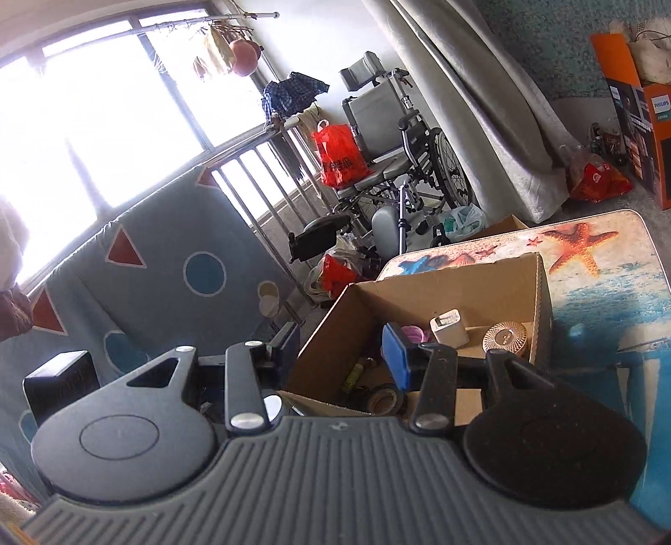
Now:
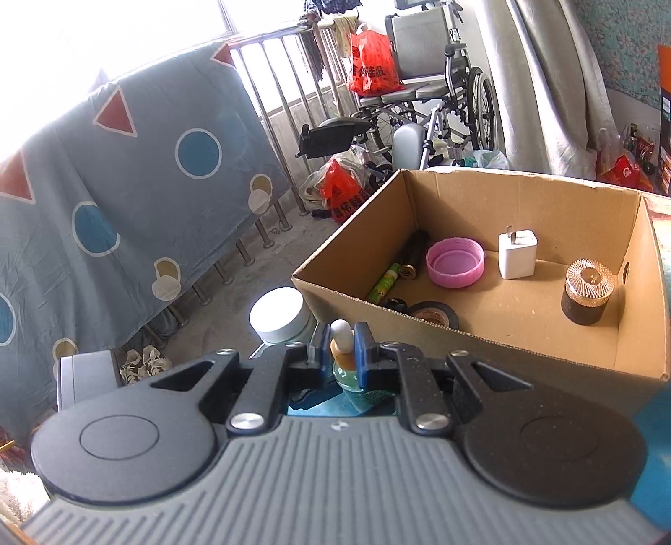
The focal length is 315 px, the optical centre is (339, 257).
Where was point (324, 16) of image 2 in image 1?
[287, 118]
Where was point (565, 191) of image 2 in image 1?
[472, 272]
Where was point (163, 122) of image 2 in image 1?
[167, 251]
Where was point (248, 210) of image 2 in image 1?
[261, 315]
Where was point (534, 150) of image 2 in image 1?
[504, 192]
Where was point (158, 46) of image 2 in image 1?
[147, 176]
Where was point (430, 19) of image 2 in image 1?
[382, 93]
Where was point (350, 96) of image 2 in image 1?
[330, 188]
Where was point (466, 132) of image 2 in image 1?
[441, 194]
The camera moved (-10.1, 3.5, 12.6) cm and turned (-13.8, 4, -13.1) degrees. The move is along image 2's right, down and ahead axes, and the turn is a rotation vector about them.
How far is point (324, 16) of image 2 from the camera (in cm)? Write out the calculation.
Same point in image 1: (287, 118)
Lens distortion: too large to triangulate
Estimated depth ~ 158.4 cm
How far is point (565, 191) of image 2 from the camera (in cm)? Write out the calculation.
Same point in image 1: (472, 272)
Lens distortion: too large to triangulate
Estimated depth ~ 28.2 cm
